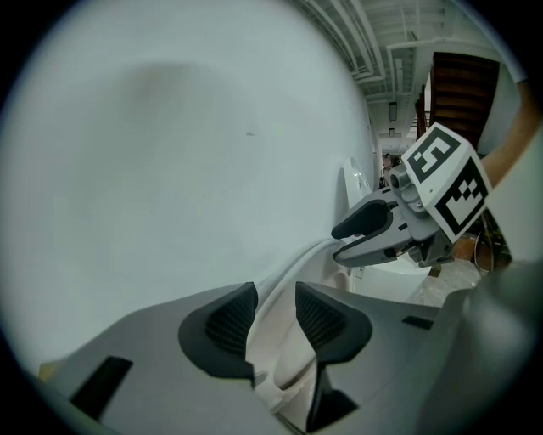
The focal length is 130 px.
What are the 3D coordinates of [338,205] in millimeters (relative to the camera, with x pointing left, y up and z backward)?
(-433, 89, -815)

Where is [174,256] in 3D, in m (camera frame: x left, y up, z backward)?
(0.211, -0.080, -0.226)

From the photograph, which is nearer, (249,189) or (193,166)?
(193,166)

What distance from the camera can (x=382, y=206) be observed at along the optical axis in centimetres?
14.7

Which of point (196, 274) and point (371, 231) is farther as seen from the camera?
point (196, 274)

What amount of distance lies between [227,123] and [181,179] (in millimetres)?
178

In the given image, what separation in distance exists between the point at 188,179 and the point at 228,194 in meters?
0.096

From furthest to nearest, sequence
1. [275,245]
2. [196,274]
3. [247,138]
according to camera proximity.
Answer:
[275,245] > [247,138] > [196,274]

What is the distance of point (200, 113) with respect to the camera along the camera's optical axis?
0.217 meters

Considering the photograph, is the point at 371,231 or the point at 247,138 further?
the point at 247,138

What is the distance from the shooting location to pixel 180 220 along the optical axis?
0.230m

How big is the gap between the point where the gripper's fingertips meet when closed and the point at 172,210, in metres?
0.246

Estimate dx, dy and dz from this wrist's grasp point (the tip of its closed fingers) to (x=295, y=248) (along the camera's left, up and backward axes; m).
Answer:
(-0.081, -0.072, -0.407)

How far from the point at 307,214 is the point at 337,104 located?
0.930 meters

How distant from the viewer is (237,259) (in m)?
0.333

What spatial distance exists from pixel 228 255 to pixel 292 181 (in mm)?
326

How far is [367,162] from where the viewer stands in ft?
5.382

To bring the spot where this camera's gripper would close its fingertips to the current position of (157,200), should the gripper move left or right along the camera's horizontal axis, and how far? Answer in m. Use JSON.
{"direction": "left", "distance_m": 0.231}

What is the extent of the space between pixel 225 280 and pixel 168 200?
24.0 cm

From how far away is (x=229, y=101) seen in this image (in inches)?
9.96

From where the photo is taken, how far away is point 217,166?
0.269 metres

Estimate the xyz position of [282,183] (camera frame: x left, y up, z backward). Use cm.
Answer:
(-2.6, 11.7, -41.7)

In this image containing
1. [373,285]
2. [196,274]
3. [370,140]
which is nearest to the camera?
[196,274]

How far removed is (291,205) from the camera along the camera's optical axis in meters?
0.464

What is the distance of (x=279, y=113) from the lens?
1.214 feet

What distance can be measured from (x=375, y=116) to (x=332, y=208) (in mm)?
4157

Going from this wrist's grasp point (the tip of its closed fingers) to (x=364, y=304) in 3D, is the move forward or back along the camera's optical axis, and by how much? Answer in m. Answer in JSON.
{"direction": "back", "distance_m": 0.061}
